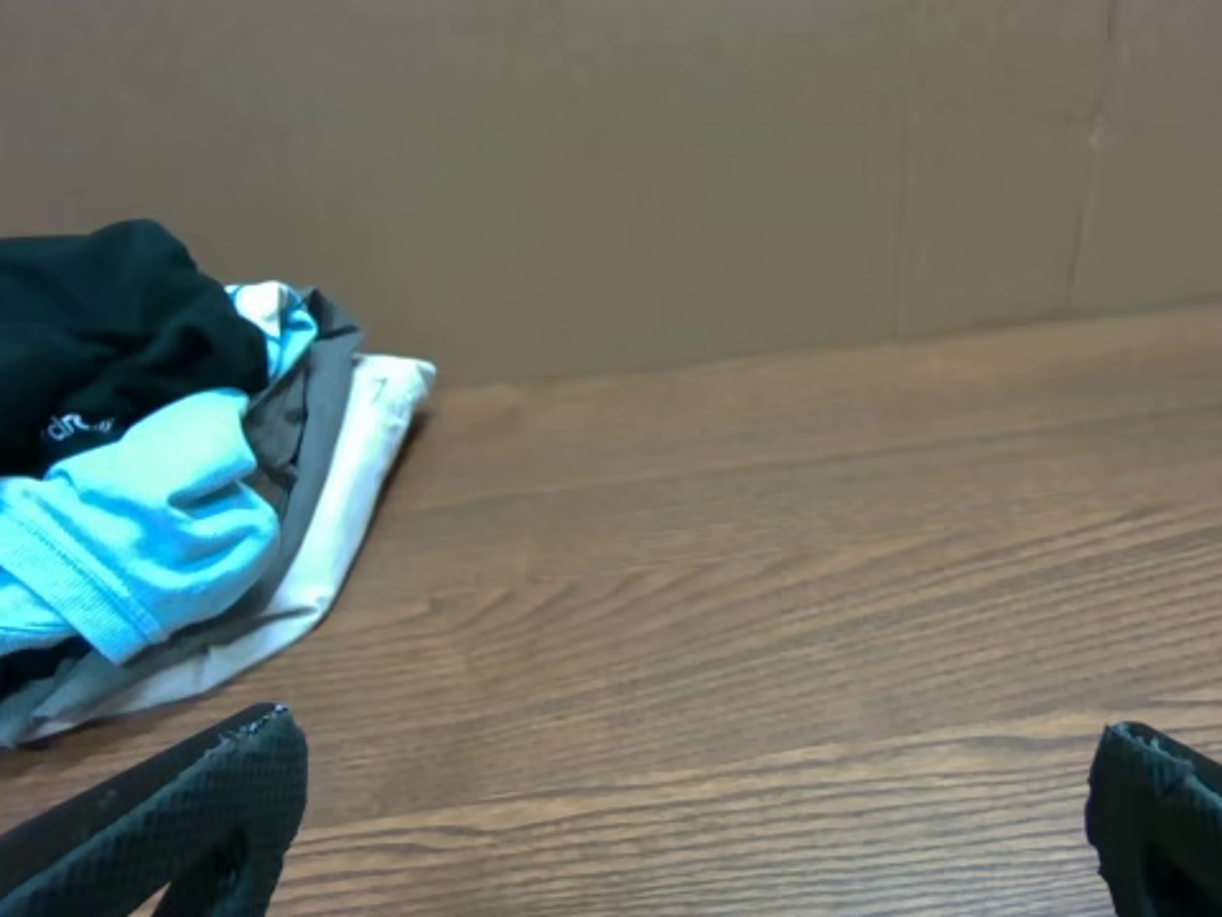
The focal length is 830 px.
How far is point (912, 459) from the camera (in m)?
0.483
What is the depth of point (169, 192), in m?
0.521
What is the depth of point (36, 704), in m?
0.313
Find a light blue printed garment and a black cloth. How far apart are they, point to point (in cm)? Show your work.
Light blue printed garment: pixel (108, 548), depth ≈ 30.4 cm
Black cloth: pixel (57, 332), depth ≈ 33.8 cm
Gap across the image ≈ 9.7 cm
Depth gap = 33.8 - 30.4 = 3.4 cm
Total distance = √(gap across the image² + depth gap²) = √(9.7² + 3.4²) = 10.3 cm
